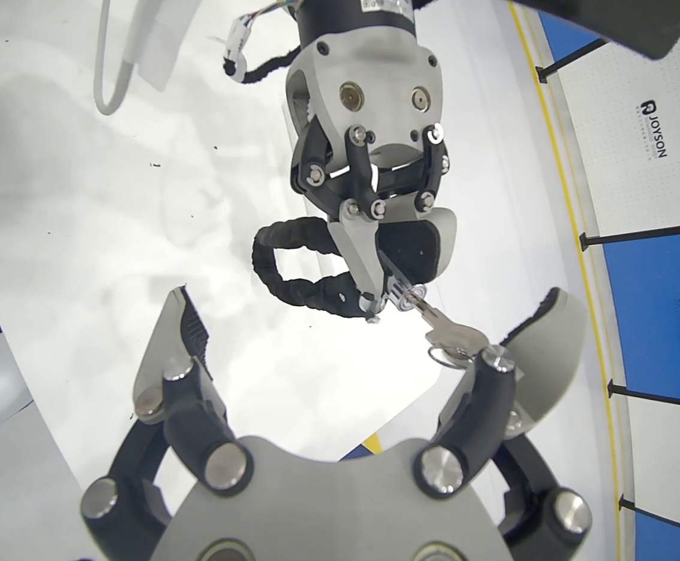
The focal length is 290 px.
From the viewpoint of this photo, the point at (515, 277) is 1.87 meters away.
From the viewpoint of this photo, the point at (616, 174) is 2.11 meters away.
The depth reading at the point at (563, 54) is 2.03 meters.
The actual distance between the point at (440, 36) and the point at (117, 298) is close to 2.14 meters.
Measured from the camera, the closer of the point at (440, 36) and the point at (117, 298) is the point at (117, 298).
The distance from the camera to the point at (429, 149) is 0.15 meters.
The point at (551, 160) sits 2.25 meters from the camera.
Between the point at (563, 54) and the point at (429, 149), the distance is 3.05 meters.
